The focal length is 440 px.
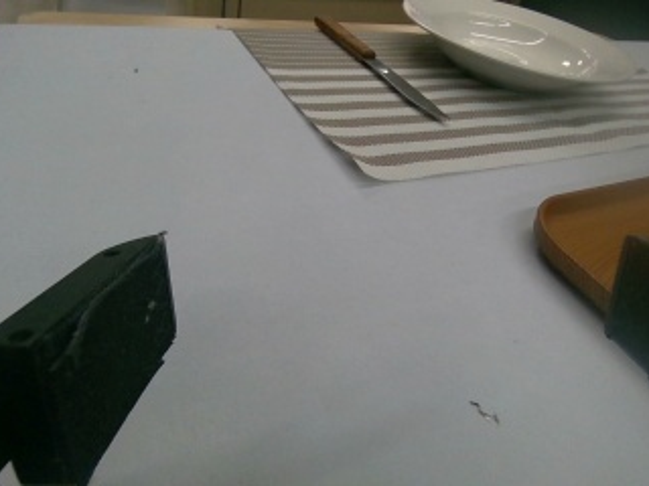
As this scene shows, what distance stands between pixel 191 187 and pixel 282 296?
0.08m

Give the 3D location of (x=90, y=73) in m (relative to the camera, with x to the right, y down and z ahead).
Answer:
(-0.146, -0.106, 0.279)

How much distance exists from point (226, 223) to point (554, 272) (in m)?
0.15

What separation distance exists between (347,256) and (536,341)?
0.270ft

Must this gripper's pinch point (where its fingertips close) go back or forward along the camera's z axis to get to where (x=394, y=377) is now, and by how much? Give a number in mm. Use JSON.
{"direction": "forward", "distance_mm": 37}

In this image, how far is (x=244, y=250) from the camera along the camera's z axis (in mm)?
184

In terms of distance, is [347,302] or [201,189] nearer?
[347,302]

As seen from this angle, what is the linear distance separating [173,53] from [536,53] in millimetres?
343

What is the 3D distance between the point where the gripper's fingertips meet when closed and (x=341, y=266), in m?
0.07

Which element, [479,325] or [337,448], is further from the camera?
[479,325]

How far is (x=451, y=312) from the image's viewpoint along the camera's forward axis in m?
0.17

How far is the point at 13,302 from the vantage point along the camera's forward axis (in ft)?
0.49

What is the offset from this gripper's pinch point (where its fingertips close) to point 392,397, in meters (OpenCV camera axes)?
(0.008, 0.048, 0.031)

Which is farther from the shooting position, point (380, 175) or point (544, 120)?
point (544, 120)

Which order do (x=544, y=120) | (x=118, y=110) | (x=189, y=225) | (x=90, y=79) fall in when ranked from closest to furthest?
(x=189, y=225) → (x=118, y=110) → (x=90, y=79) → (x=544, y=120)

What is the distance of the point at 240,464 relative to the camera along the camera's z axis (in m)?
0.12

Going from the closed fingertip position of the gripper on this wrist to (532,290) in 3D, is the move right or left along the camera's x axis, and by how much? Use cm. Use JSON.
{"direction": "right", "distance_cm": 7.7}

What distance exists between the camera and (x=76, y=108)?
24.7 centimetres

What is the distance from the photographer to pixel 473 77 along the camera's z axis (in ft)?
1.25

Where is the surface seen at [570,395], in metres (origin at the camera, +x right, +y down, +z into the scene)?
(0.087, 0.054, 0.151)

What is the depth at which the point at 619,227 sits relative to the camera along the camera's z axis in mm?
230

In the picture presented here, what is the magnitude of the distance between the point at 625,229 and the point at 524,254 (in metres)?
0.07

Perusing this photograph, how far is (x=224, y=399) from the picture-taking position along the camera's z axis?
0.443 feet

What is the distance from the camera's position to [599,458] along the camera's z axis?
135mm

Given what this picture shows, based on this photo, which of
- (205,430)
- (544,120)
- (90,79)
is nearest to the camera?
(205,430)

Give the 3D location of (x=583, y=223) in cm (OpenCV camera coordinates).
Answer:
(13.7, -1.0, 22.6)

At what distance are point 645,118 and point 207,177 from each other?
38.3cm
